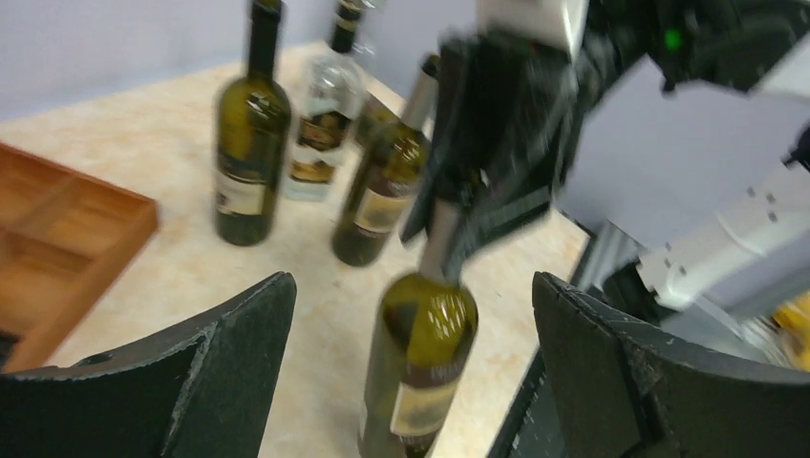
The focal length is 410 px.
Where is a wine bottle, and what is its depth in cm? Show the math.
Pixel: (254, 104)
Endpoints: (216, 122), (289, 123)
Size in pixels = √((289 − 216)² + (123 − 122)²) = 73 px
Physical size ≈ 6.8 cm
Distance = focal length × physical size / size in pixels = 410 × 6.8 / 73 = 38.2 cm
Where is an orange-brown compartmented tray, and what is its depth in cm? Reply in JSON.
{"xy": [76, 223], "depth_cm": 45.5}
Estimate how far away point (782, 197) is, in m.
0.402
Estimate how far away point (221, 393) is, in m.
0.092
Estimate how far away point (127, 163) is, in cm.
53.4
